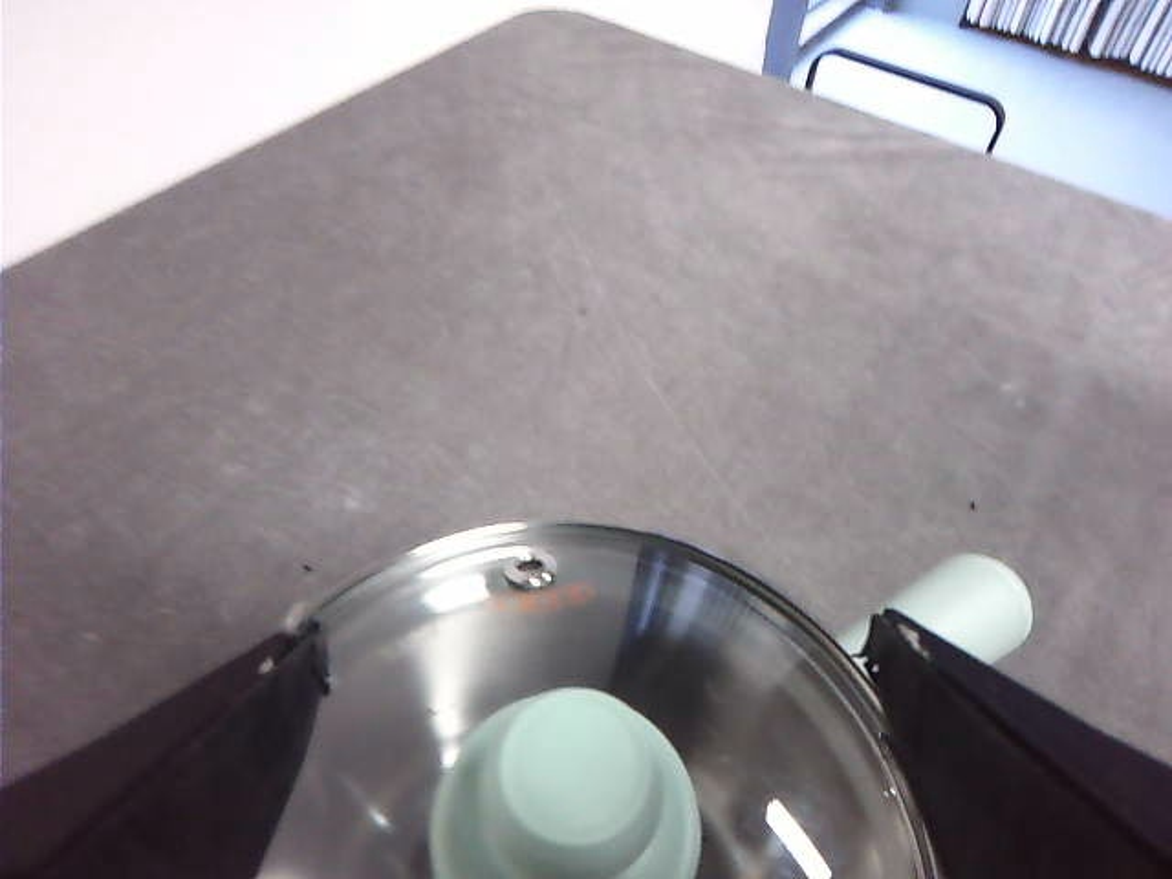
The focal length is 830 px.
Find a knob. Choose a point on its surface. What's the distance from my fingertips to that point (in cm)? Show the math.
Where the fingertips would meet: pixel (606, 640), depth ≈ 12.3 cm
Knob: pixel (564, 792), depth ≈ 13.4 cm
Ahead = object depth − fingertip depth = 13.4 − 12.3 = 1.1 cm
Right of the fingertips ≈ -0.7 cm
Down from the fingertips ≈ 2.7 cm
Distance = √(ahead² + right² + down²) = √(1.1² + (-0.7)² + 2.7²) = 3.0 cm
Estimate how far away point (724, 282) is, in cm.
53.6
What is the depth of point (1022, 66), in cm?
284.9
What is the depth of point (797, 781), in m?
0.189
